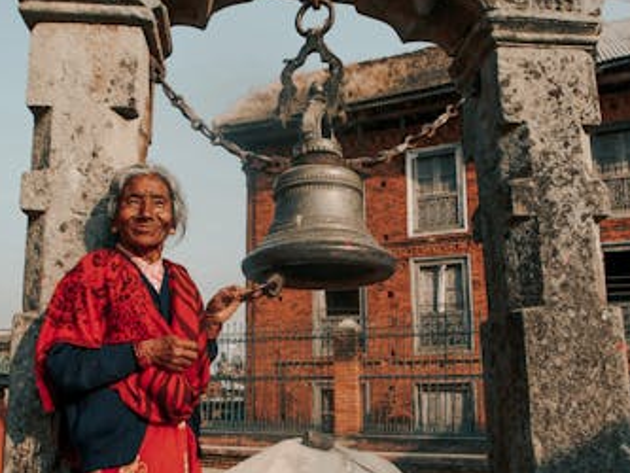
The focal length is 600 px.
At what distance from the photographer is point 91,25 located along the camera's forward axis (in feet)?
8.99

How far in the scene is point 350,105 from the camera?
47.0 feet

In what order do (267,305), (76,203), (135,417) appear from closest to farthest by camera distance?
(135,417)
(76,203)
(267,305)

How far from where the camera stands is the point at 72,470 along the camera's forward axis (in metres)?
2.17

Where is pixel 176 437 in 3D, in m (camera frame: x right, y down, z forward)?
(-0.51, 0.75, 2.10)

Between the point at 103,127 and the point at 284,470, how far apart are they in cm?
371

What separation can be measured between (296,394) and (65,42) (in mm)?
10767

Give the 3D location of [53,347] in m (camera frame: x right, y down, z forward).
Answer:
(-0.91, 0.39, 1.99)

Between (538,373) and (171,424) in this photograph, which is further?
(538,373)

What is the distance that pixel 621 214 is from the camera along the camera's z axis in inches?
523

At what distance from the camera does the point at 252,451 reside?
10.6m

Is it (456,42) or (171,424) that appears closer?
(171,424)

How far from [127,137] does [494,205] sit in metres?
1.73

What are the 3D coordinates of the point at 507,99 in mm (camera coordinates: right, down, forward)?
(871, -605, 2909)

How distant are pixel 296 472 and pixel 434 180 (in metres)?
10.6

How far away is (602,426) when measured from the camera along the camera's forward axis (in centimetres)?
249

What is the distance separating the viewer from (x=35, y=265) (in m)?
2.41

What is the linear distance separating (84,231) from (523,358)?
1.93m

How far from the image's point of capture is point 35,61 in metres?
2.67

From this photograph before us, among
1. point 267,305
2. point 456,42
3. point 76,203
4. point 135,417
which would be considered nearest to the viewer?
point 135,417

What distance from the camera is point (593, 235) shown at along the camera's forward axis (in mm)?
2752

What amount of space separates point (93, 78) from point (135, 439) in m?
1.59

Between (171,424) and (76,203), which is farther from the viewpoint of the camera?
(76,203)
